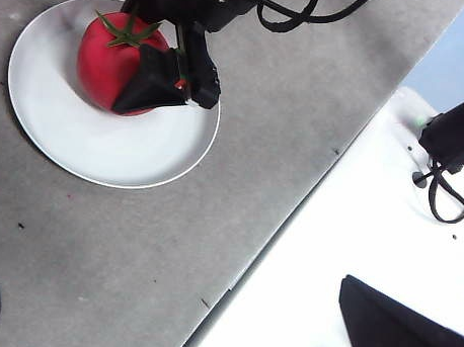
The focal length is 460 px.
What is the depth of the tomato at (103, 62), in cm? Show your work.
Physical span ≈ 7.0 cm
Edges: (82, 86), (142, 20)
Apparent span = √((142 − 82)² + (86 − 20)²) = 89 px
Depth = focal length × physical span / apparent span = 460 × 7.0 / 89 = 36.2 cm
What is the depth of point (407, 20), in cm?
60.1
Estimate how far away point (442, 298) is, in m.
0.46
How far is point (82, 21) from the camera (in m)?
0.42
